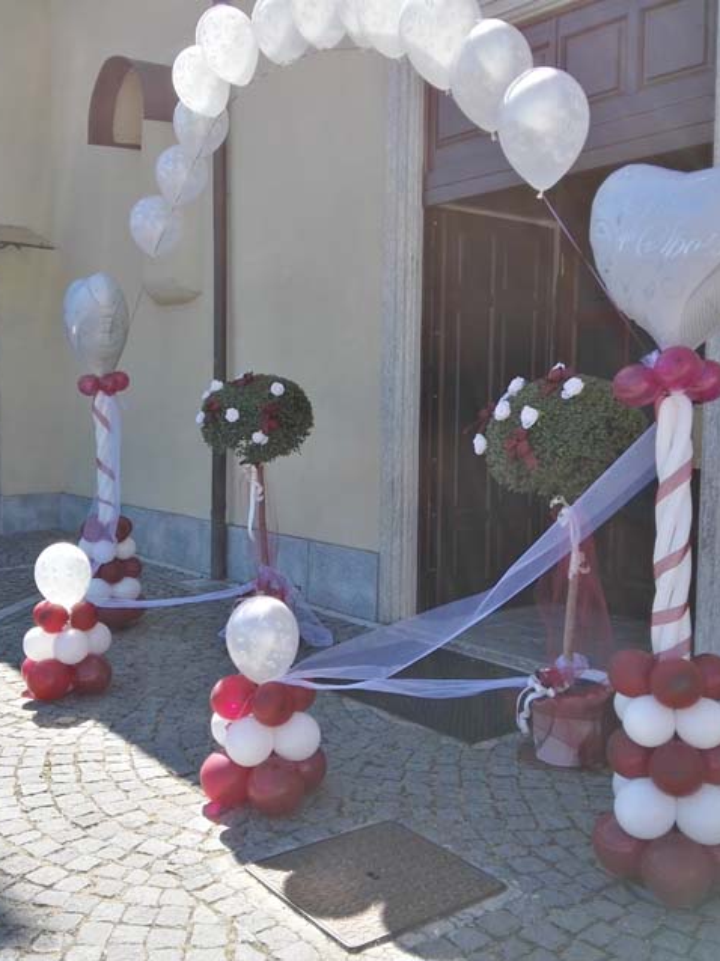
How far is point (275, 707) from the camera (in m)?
3.522
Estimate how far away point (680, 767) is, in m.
2.863
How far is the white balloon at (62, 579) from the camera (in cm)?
482.0
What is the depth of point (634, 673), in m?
2.982
